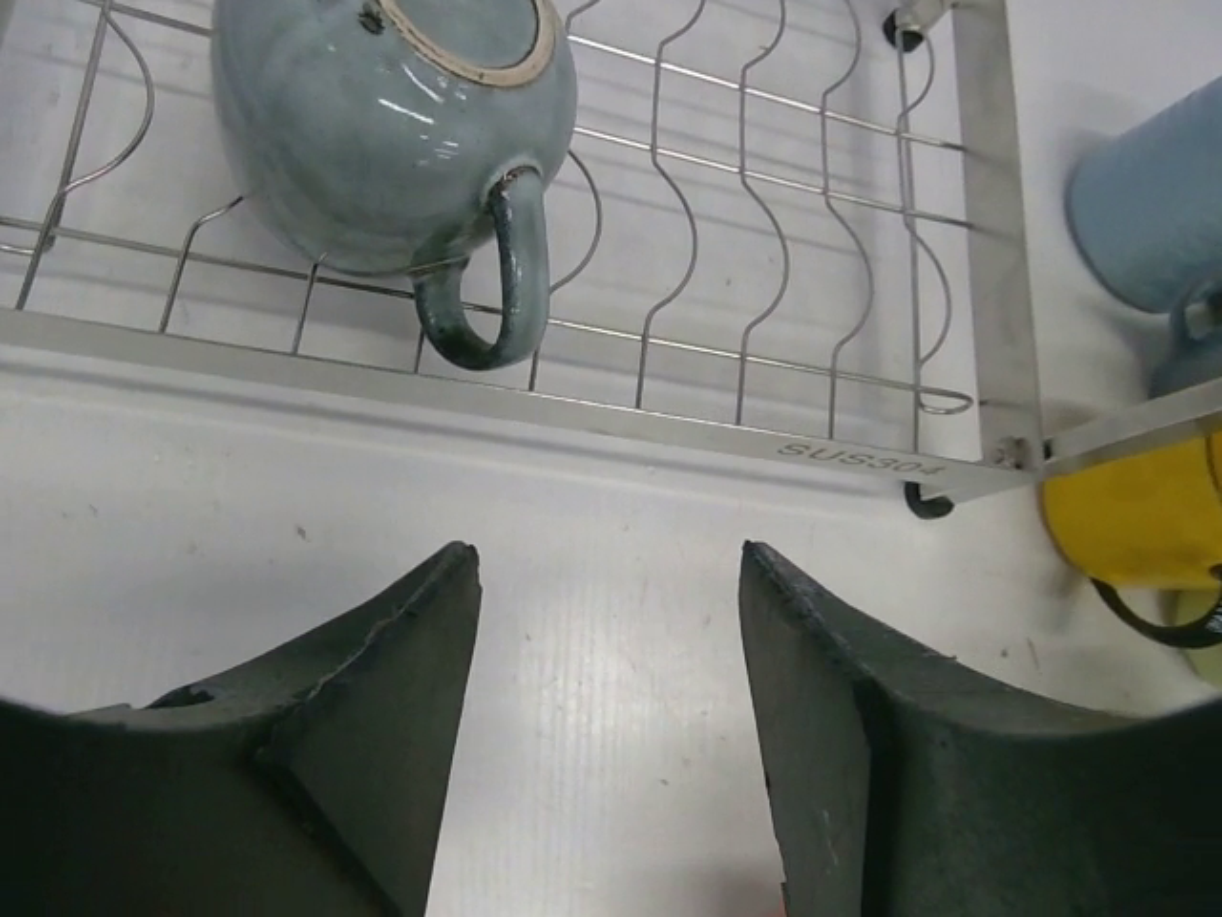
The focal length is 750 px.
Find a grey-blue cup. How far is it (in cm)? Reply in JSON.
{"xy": [396, 132], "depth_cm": 18.0}
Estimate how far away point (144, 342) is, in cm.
20.3
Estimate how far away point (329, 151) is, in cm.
18.3
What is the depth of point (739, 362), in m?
0.333
